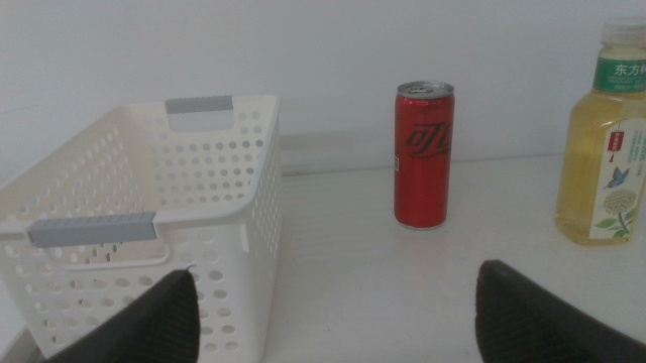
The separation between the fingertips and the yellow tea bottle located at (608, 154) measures 0.37 m.
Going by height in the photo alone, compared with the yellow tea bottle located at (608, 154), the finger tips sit lower.
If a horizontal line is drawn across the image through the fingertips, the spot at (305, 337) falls below it.
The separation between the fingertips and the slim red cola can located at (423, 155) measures 0.33 m.
